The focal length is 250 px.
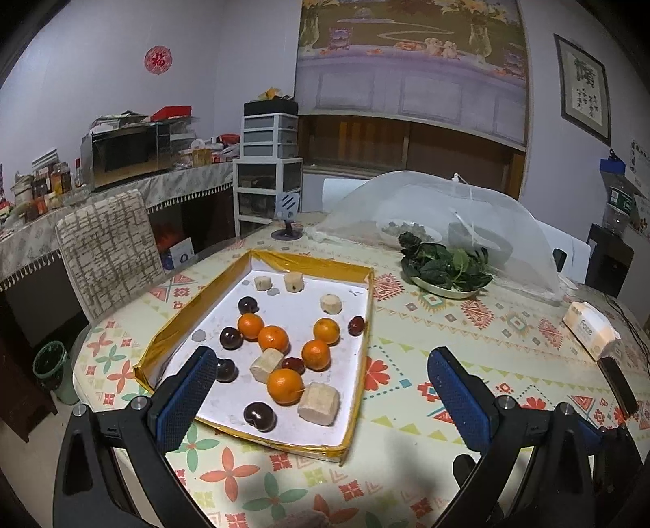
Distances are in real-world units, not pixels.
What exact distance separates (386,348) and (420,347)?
1.97 inches

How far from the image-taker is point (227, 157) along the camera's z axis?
1.468 m

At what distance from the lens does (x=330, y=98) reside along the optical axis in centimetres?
130.2

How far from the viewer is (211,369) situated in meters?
0.098

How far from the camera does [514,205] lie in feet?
1.571

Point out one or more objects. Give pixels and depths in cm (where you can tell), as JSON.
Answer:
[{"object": "tissue pack", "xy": [591, 329]}, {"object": "chair", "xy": [108, 252], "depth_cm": 63.3}, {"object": "mesh food cover", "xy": [447, 211]}, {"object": "dark phone", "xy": [618, 384]}, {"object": "shallow gold-rimmed tray", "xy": [260, 260], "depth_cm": 44.4}]

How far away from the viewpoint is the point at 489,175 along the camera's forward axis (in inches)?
48.20

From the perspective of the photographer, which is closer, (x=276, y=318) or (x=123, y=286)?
(x=276, y=318)

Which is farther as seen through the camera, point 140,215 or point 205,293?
point 140,215

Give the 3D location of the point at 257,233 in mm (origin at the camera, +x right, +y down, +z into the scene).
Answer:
(-171, -110, 635)

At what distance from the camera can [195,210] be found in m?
1.701

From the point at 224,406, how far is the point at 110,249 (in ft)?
2.658

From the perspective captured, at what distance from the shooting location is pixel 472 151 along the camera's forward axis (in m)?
1.205

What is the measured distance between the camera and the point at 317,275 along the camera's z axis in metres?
0.434

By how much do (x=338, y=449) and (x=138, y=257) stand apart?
0.962 meters

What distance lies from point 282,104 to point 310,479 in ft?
5.374

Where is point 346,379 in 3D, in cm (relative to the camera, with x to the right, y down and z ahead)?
(2.6, 11.4, 25.6)

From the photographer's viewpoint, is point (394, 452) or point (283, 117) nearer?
point (394, 452)
